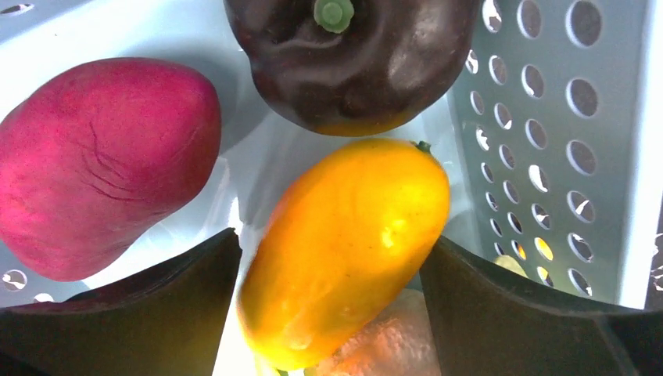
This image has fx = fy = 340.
Measured from the camera, the spot at pixel <448, 359> is 4 inches away.
Measured from the camera, the spot at pixel <431, 341> is 5 inches away.
Measured from the camera, the spot at pixel <274, 222> is 5 inches away.
Measured from the camera, the spot at pixel <474, 182> is 6 inches away.
